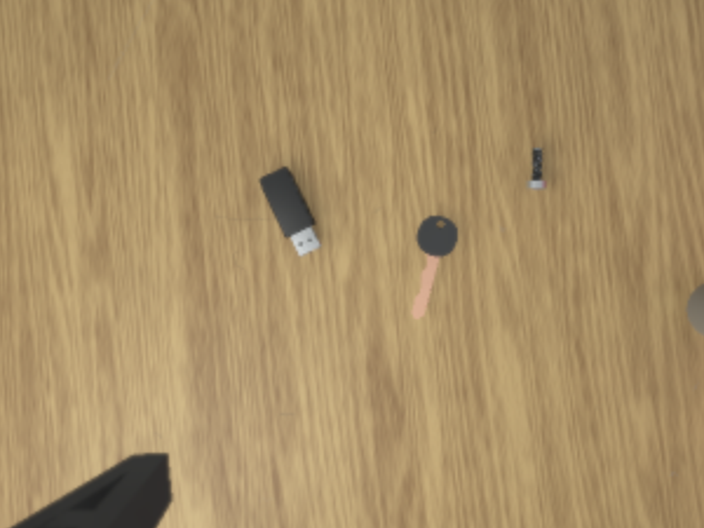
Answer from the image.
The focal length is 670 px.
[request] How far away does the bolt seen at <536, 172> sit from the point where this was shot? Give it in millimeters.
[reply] about 335 mm
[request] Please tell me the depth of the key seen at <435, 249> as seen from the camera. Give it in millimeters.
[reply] about 350 mm
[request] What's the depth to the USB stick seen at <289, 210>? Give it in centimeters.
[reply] about 35.7 cm
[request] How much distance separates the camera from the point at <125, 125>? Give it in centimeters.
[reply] about 37.6 cm
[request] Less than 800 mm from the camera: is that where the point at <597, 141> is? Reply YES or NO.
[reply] YES
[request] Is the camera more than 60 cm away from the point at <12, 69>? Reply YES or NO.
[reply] NO
